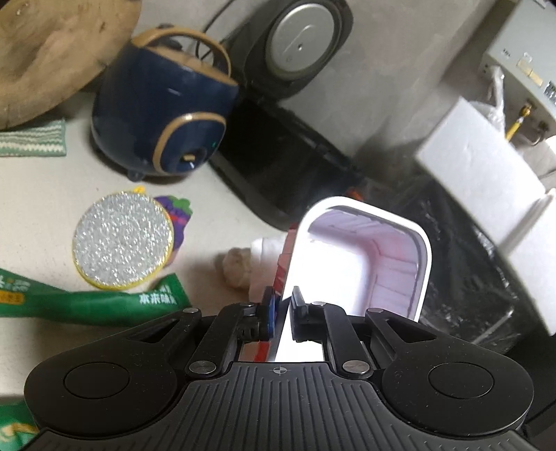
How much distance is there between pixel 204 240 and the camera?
0.346m

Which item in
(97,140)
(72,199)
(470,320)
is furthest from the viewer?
(470,320)

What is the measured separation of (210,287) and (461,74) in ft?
3.314

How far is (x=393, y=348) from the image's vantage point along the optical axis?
6.4cm

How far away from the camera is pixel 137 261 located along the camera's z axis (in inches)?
8.22

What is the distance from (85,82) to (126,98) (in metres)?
0.113

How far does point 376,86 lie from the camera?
598 millimetres

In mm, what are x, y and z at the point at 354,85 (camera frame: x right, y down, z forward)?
(215, -405, 627)

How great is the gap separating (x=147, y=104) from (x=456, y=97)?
92.9 centimetres

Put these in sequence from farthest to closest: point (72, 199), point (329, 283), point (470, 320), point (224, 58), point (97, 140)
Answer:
point (470, 320) > point (224, 58) > point (97, 140) > point (72, 199) > point (329, 283)

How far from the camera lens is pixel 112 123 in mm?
262

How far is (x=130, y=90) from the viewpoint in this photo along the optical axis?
243mm

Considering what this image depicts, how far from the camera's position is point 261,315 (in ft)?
0.326

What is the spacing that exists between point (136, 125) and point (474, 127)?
566 mm

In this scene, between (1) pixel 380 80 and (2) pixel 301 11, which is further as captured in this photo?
(1) pixel 380 80

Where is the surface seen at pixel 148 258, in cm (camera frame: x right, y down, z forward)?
(-12.0, 2.7, 21.5)

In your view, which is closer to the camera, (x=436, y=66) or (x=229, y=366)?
(x=229, y=366)

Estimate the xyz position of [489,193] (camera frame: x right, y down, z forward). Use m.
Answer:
(0.403, -0.069, 0.370)

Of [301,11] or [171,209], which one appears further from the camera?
[301,11]

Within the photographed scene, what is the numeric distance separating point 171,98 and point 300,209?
0.929 feet

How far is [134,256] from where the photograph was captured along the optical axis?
0.688 feet

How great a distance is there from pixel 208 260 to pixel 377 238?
0.219 meters

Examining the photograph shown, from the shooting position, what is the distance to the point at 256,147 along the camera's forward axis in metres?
0.446
